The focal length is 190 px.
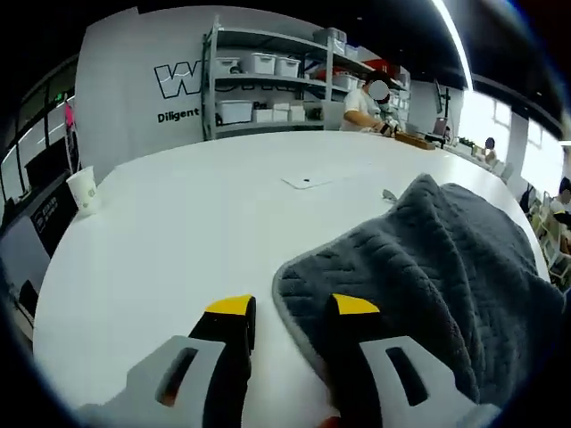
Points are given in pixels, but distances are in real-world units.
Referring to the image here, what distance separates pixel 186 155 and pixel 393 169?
1.984ft

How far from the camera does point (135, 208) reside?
0.760 feet

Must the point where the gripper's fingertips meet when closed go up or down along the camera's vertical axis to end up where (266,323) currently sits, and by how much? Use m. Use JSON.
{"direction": "down", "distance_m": 0.024}

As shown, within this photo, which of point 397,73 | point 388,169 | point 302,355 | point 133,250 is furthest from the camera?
point 397,73

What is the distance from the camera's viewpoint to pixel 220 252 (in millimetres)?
168

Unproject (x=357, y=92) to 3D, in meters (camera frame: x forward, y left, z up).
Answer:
(1.280, -0.581, 1.023)

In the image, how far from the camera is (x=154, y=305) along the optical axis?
10.8 centimetres

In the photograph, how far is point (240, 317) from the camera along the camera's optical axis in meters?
0.082

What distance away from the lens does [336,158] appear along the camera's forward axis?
18.68 inches

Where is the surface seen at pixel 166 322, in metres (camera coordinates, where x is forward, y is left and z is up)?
(0.098, 0.089, -0.079)

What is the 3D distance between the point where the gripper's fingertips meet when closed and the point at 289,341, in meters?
0.039

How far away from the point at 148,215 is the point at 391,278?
0.298 m

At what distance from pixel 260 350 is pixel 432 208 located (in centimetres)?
22.2

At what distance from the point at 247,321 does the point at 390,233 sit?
170 millimetres

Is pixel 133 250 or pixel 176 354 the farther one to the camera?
pixel 133 250

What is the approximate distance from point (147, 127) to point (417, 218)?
2.512 metres

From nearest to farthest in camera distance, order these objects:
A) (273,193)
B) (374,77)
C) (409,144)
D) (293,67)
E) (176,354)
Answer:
(176,354)
(273,193)
(409,144)
(374,77)
(293,67)

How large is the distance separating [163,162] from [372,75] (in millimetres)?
1638

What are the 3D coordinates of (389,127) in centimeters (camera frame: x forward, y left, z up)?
(114.2, -74.1, 62.7)

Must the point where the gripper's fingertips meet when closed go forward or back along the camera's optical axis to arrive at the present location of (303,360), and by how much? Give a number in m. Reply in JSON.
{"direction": "back", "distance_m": 0.036}

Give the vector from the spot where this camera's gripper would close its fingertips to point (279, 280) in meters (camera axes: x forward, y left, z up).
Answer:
(0.011, 0.004, 0.000)

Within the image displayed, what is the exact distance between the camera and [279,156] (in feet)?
1.506

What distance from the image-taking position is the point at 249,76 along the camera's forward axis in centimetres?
149.1

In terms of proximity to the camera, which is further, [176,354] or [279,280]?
[279,280]

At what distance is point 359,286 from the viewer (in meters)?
0.131

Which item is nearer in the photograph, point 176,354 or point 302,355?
point 176,354

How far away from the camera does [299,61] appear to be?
5.525 feet
